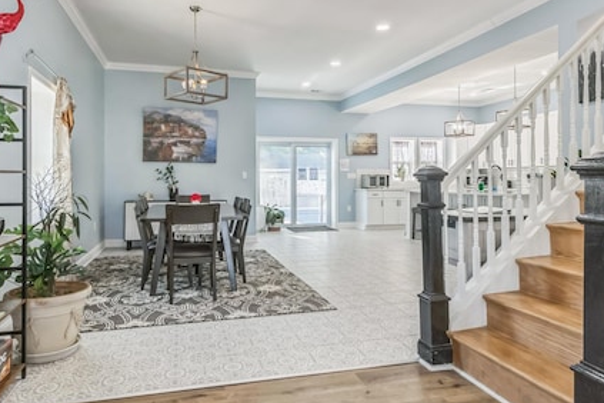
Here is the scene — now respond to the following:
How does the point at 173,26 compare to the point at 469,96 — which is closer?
the point at 173,26

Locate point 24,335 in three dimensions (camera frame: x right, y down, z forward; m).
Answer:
(-1.46, 0.70, 2.17)

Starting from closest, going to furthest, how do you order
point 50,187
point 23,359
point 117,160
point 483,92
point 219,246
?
point 23,359, point 50,187, point 219,246, point 117,160, point 483,92

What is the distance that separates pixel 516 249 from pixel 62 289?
9.06 feet

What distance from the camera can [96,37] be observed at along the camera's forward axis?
497 cm

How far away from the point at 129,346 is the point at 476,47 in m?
4.75

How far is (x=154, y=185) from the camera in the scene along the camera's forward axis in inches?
253

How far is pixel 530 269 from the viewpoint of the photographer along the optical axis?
2.45m

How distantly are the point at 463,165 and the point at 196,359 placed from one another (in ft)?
6.36

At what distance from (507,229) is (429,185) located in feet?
1.75

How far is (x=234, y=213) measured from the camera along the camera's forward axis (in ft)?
14.1

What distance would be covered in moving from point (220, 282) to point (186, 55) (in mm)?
3326

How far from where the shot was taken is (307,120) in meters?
8.77

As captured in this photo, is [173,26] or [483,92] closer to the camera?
[173,26]

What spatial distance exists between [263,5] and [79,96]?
7.77 ft

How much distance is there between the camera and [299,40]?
5.23 meters

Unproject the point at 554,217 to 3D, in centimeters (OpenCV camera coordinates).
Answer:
(155, 10, 264)

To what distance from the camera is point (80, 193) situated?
4.78 meters

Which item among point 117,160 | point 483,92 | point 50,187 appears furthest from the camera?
point 483,92

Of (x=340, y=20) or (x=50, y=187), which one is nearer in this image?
(x=50, y=187)

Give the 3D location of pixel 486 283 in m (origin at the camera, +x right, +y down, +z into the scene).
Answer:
(1.06, 0.47, 2.49)

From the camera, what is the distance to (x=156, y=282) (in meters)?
3.66

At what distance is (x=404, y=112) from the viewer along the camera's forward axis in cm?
948
